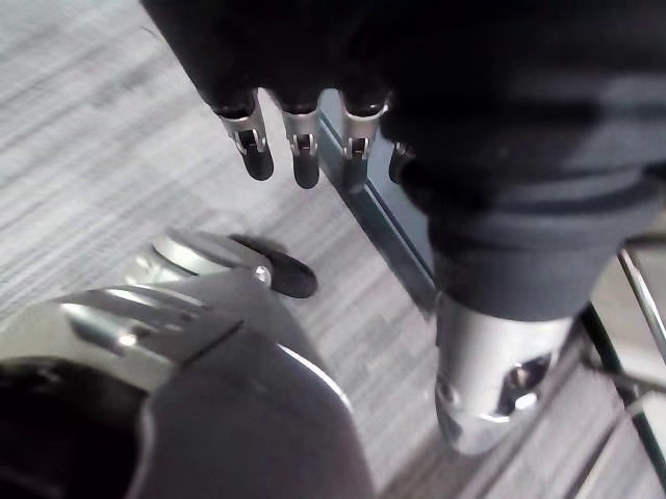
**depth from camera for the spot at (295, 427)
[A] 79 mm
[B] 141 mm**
[B] 141 mm

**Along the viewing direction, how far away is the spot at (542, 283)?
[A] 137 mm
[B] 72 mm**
[B] 72 mm

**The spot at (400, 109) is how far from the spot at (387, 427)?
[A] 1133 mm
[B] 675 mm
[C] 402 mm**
[B] 675 mm

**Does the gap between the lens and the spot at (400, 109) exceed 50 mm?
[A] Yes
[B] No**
[A] Yes

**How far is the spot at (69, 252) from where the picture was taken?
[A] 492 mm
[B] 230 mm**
[A] 492 mm

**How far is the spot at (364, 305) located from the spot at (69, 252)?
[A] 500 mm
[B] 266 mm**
[A] 500 mm

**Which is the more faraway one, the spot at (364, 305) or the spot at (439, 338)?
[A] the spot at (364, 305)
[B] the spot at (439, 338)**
[A] the spot at (364, 305)

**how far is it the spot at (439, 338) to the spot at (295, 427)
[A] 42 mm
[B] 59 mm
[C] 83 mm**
[C] 83 mm

